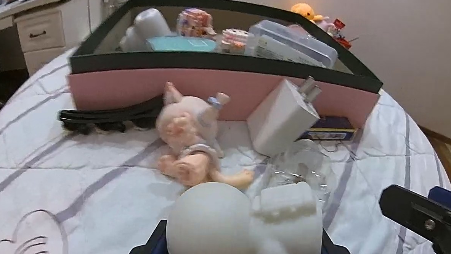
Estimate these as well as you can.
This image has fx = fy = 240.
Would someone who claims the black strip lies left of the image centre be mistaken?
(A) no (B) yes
(A)
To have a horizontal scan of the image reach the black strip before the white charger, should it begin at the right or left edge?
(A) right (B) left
(B)
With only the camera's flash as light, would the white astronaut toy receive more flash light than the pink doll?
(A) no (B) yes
(B)
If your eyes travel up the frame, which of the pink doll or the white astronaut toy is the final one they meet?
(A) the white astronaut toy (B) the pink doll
(B)
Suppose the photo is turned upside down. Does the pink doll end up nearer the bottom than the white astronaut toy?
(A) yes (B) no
(A)
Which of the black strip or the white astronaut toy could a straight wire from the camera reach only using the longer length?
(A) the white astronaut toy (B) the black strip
(B)
